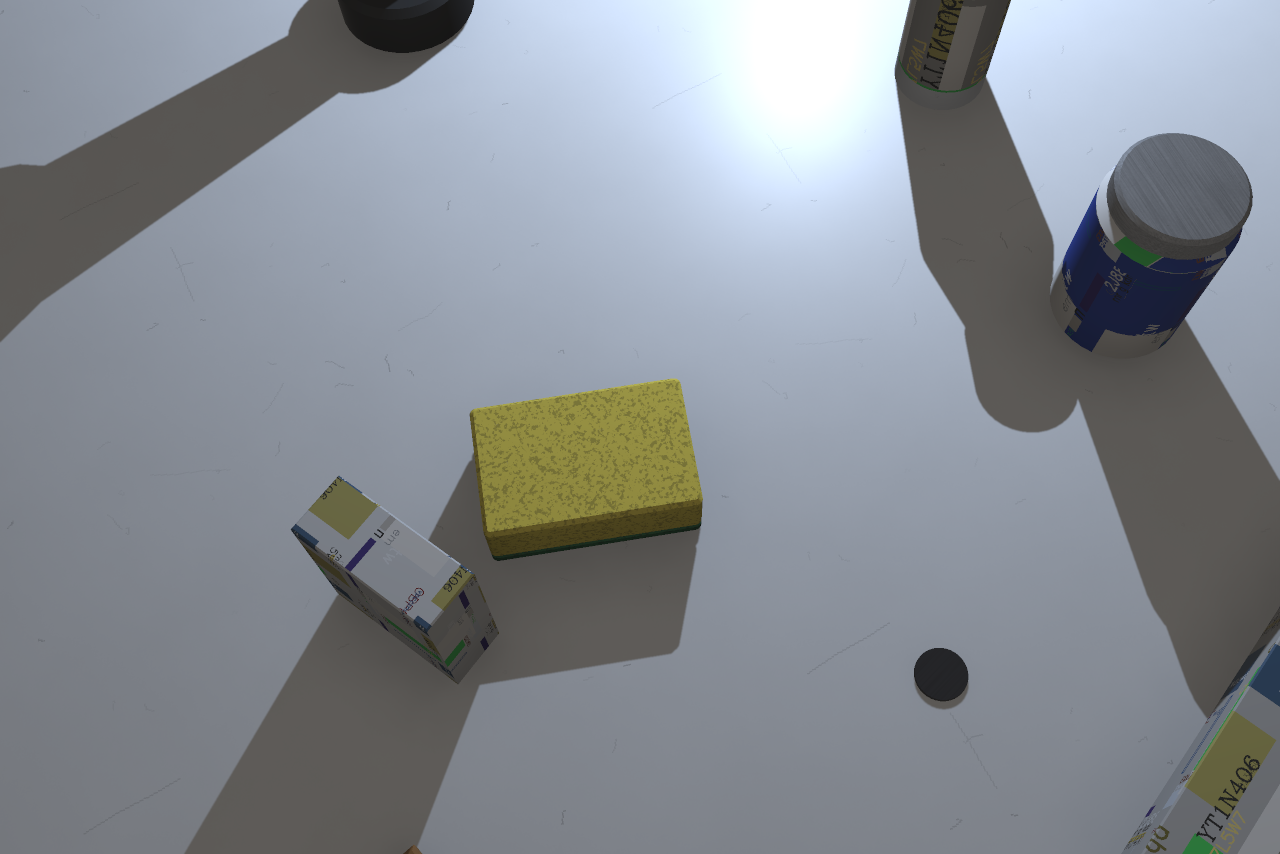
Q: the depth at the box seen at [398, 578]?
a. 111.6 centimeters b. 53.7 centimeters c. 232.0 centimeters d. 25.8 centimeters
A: b
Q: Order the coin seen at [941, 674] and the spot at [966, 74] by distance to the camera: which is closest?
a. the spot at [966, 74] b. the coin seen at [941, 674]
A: b
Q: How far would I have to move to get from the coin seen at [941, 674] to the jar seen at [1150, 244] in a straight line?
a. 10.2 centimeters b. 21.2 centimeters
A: b
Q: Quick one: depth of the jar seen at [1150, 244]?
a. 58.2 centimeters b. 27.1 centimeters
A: a
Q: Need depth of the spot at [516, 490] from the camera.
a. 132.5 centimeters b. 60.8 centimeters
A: b
